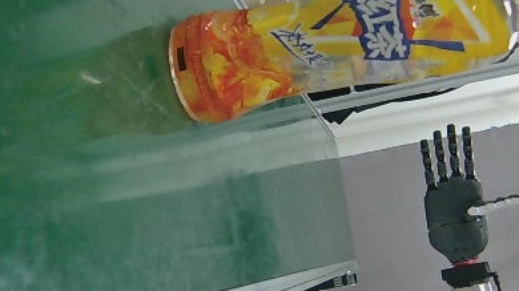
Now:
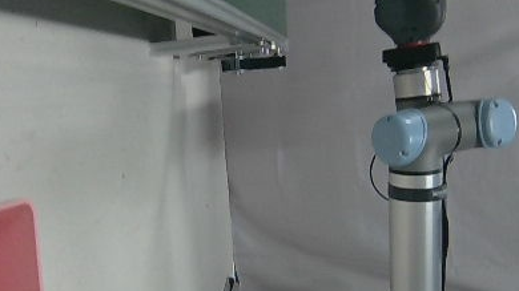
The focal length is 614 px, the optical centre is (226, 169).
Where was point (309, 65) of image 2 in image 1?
[373, 274]
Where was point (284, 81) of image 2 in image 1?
[352, 289]
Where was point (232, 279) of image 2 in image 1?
out of view
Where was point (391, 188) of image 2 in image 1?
out of view
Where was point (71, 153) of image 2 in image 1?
out of view
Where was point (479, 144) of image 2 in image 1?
out of view
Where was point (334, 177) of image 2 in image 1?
out of view
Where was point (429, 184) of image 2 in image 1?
out of view
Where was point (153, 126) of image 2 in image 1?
out of view
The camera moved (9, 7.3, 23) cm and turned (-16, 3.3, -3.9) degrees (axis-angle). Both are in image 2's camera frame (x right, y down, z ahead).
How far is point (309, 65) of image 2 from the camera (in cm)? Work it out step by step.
Same point in image 1: (373, 274)
Lens distortion: small
Without the rotation = (373, 274) rotated by (16, -3.3, 3.9) degrees = (333, 109)
Disparity in y = 109 − 65 = 44 px
Pixels from centre = 109 − 169 = -60 px
Depth = (focal length × move down − pixels from centre × move ahead) ÷ disparity = (614 × 7.3 − (-60) × 23) ÷ 44 = (4482.2 − (-1380)) ÷ 44 = 5862.2 ÷ 44 = 133.2 cm
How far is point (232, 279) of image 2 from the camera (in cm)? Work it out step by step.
Same point in image 1: out of view, so can't triangulate
Depth ≈ 144.3 cm
